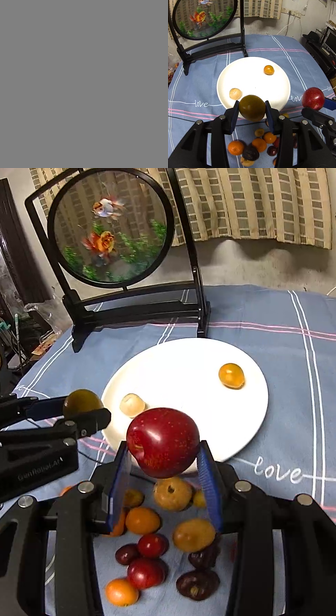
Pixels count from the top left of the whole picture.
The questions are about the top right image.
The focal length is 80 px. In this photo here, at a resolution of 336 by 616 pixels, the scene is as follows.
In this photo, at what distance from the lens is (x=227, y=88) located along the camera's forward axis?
27.2cm

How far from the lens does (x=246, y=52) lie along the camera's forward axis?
1.204 feet

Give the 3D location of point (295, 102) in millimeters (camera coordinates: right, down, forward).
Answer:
(161, 67, 255)

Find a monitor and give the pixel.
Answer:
(334, 43)

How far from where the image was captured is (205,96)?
25.8 cm

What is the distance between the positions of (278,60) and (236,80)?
0.221m

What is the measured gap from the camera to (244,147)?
179mm

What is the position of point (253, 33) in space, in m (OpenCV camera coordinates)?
(0.017, -0.673, 0.912)

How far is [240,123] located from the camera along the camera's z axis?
217mm

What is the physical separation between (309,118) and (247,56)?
0.354 m

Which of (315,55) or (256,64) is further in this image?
(315,55)

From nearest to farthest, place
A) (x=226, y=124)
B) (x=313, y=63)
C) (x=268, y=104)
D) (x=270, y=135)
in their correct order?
1. (x=226, y=124)
2. (x=268, y=104)
3. (x=270, y=135)
4. (x=313, y=63)

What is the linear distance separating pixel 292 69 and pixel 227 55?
336 millimetres

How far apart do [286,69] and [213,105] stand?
1.085 ft

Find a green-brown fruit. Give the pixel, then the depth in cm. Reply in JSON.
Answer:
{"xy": [252, 107], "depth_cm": 9.7}

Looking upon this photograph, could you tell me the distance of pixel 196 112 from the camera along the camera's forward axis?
22.2 cm

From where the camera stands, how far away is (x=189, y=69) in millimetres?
334

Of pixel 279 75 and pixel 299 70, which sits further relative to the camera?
pixel 299 70

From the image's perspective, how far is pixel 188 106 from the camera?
0.747ft
